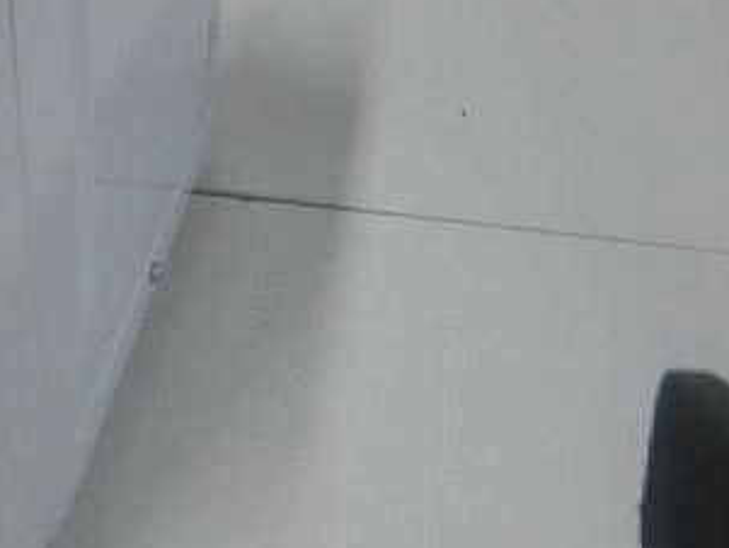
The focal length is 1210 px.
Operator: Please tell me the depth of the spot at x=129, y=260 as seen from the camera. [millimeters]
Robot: Its depth is about 450mm.
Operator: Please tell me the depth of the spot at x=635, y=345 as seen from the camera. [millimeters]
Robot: Its depth is about 520mm.
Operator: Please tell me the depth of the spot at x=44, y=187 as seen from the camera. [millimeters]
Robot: Its depth is about 328mm.
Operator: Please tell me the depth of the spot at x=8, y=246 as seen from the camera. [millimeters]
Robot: Its depth is about 306mm.
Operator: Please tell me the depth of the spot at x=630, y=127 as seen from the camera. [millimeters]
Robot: Its depth is about 659mm.
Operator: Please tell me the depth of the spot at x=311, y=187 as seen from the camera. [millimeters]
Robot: Its depth is about 590mm.
